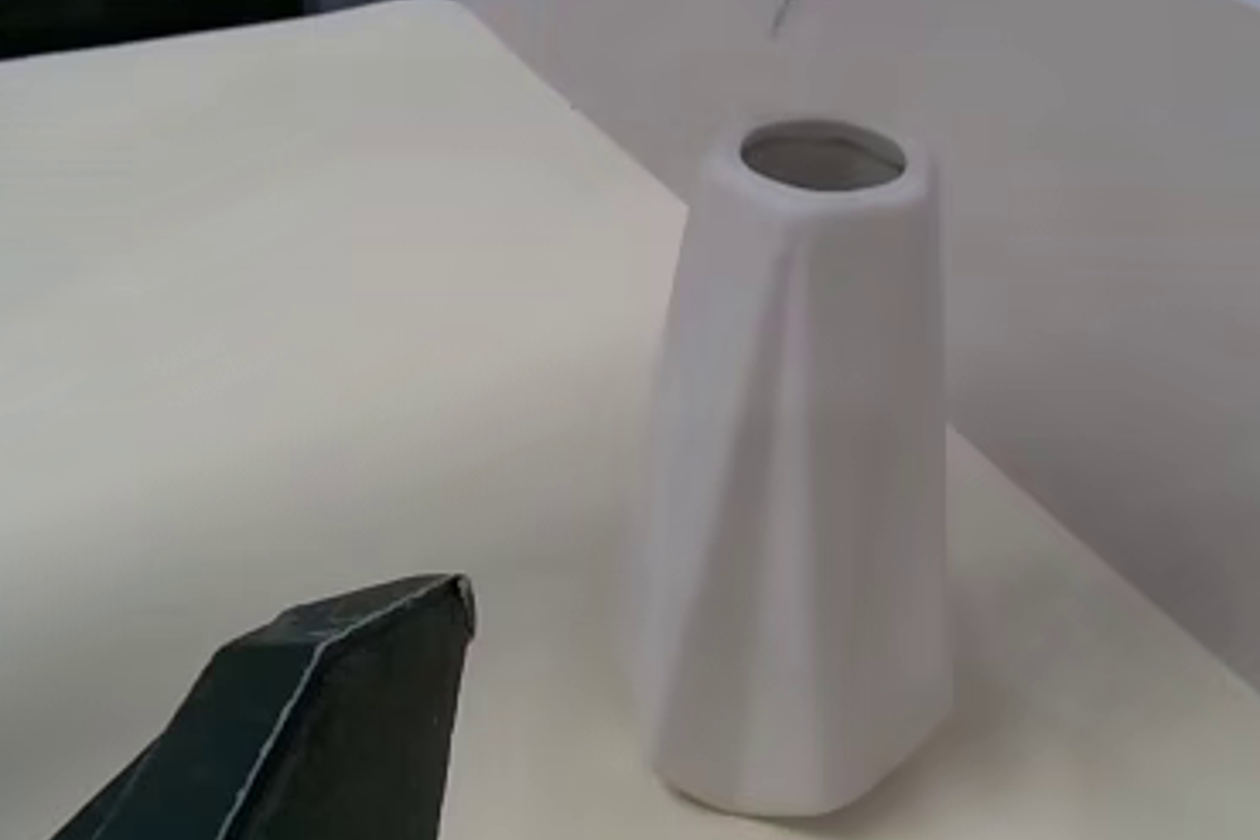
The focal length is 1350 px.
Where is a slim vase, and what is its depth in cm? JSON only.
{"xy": [793, 548], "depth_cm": 26.4}
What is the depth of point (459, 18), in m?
0.70
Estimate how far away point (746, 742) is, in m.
0.29
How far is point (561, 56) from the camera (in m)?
0.67
